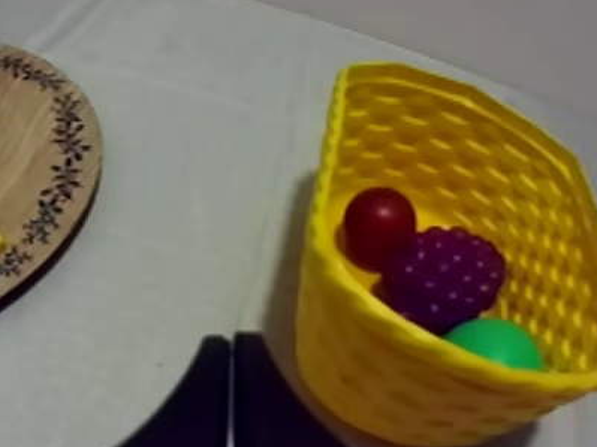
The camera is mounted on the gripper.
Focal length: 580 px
how far away is pixel (x=195, y=162) from the basket at (x=394, y=372)

0.223 metres

how far away is the green fruit at (x=496, y=343) from the small red fruit at (x=379, y=220)

0.107 metres

how far away is pixel (x=228, y=118) from pixel (x=249, y=69)

0.080 metres

how far away is pixel (x=211, y=283) from pixel (x=449, y=214)

0.185 metres

how far away is pixel (x=42, y=241) from pixel (x=445, y=82)

0.265 metres

pixel (x=42, y=241) or the basket at (x=394, y=372) nearer to camera

the basket at (x=394, y=372)

